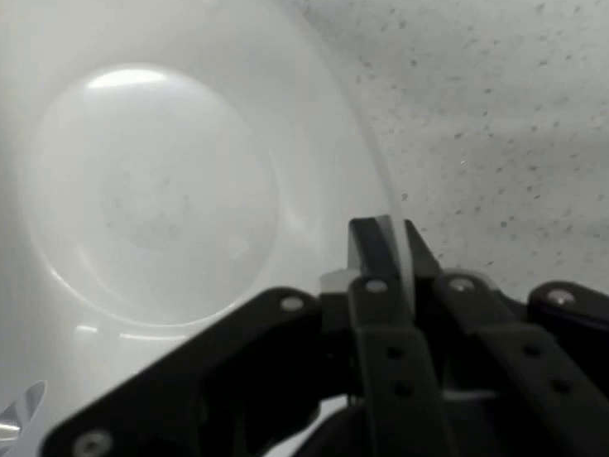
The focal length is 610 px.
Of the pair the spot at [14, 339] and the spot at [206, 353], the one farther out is the spot at [14, 339].
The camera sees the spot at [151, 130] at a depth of 0.210 meters.
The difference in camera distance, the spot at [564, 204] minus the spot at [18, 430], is 0.054 meters.
